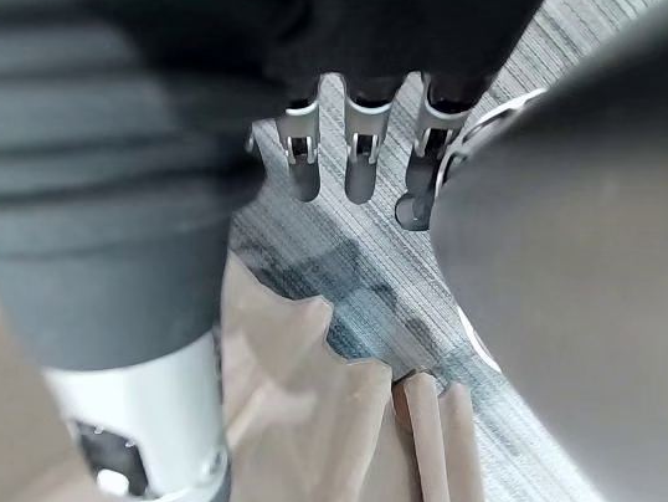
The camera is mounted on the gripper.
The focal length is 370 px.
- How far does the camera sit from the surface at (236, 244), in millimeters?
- About 627 millimeters from the camera.
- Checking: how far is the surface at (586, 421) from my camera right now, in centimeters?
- Looks like 8.6 centimeters.
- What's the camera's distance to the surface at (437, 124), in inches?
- Approximately 4.8 inches.
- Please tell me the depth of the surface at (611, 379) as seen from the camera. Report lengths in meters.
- Roughly 0.077 meters.
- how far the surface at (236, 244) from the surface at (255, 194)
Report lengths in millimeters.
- Close to 591 millimeters.
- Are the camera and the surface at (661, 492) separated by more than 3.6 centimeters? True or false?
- True
